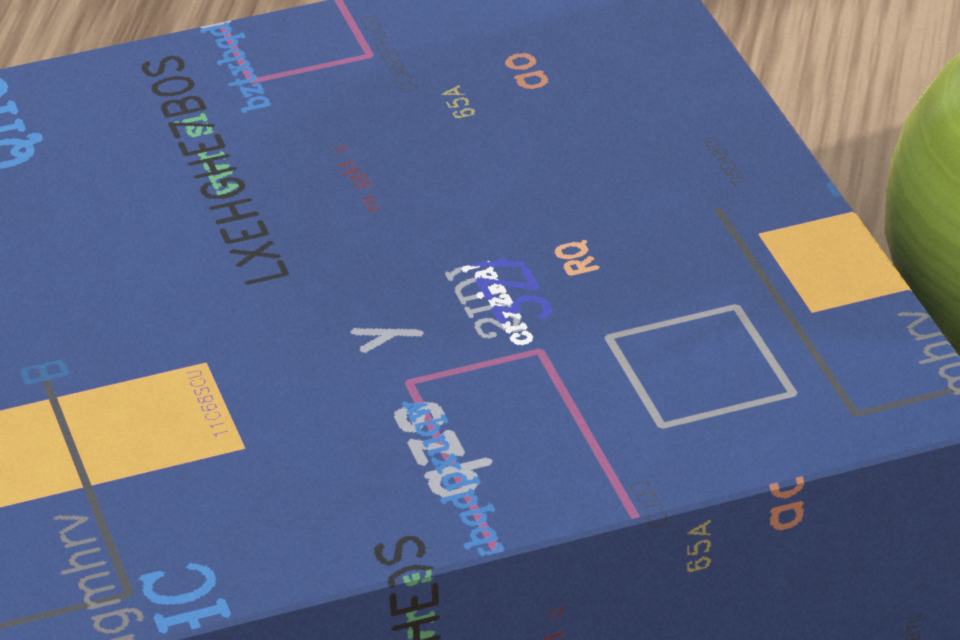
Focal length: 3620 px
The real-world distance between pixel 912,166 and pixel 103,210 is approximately 15.7 centimetres.
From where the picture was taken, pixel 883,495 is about 64.2 centimetres away.
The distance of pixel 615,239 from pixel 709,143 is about 3.7 centimetres.
